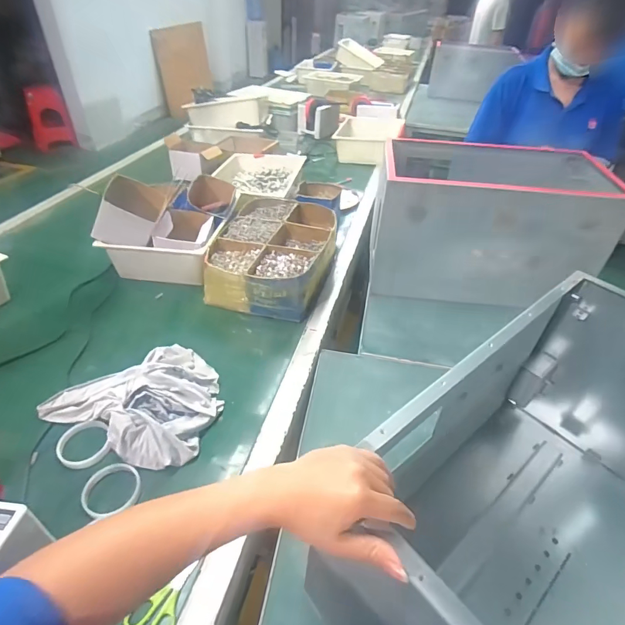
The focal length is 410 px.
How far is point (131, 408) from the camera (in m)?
0.71
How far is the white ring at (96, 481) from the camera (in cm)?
63.4
